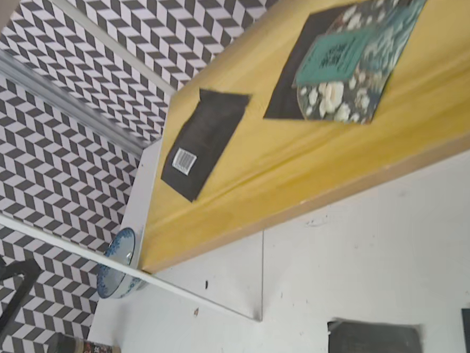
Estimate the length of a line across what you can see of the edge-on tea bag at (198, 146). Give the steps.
Real size ≈ 8.3 cm
Opposite edges: (176, 191), (226, 93)
Size in pixels = √((226 − 176)² + (191 − 93)²) = 110 px
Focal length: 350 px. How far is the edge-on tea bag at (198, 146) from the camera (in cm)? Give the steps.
Distance from the camera = focal length × real size / size in pixels = 350 × 8.3 / 110 = 26.4 cm
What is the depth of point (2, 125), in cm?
71.0
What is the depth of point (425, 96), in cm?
15.8
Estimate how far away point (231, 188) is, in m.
0.23
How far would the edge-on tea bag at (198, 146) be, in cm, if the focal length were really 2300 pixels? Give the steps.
Distance from the camera = focal length × real size / size in pixels = 2300 × 8.3 / 110 = 173.5 cm
